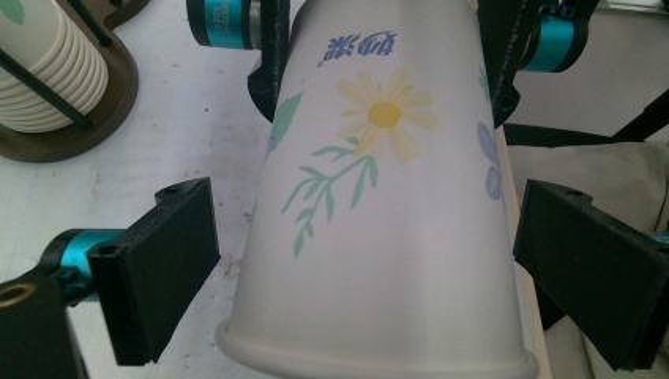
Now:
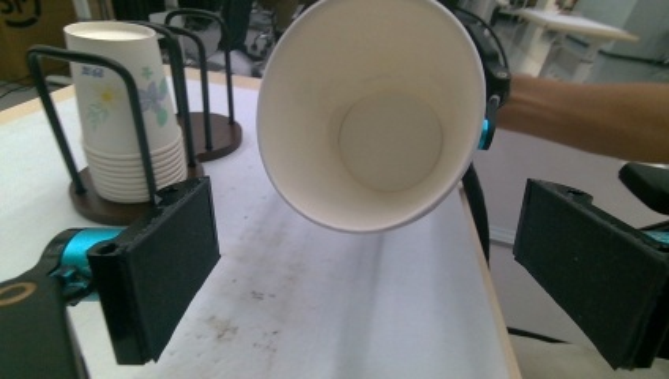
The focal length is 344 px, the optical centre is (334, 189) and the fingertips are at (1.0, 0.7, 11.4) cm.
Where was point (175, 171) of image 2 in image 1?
[87, 73]
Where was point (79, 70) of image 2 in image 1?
out of view
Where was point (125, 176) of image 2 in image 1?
[21, 106]
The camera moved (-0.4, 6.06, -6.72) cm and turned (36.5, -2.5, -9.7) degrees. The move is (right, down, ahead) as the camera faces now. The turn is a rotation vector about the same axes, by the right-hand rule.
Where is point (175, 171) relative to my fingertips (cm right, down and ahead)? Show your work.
In image 1: (87, 73)
Lens distortion: small
Without the rotation = (87, 73) rotated by (-36.5, 2.5, 9.7) degrees = (121, 262)
Shift in y = 262 - 171 = 91 px
Pixels from centre = 262 - 189 = 73 px
Depth = (focal length · move down - pixels from centre · move ahead) / shift = (344 · 6.06 - 73 · (-6.72)) / 91 = (2084.64 - (-490.56)) / 91 = 2575.2 / 91 = 28.3 cm
Right of the camera = (x - centre x) · depth / focal length = (175 - 334) · 28.3 / 344 = -13.1 cm
Down from the camera = (y - centre y) · depth / focal length = (171 - 189) · 28.3 / 344 = -1.5 cm
From the fingertips = (right, down, depth) - fingertips = (-13.1, -1.5, 28.3) - (1.0, 0.7, 11.4) = (-14.1, -2.2, 16.9) cm
Between the fingers? no
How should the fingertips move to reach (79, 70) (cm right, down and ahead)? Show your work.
In image 1: out of view, so can't triangulate
Depth by eye ≈ 22.4 cm
Right of the camera ≈ -16.8 cm
Down from the camera ≈ -7.9 cm
From the fingertips = (right, down, depth) - fingertips = (-16.8, -7.9, 22.4) - (1.0, 0.7, 11.4) = (-17.8, -8.6, 11.0) cm
Between the fingers? no
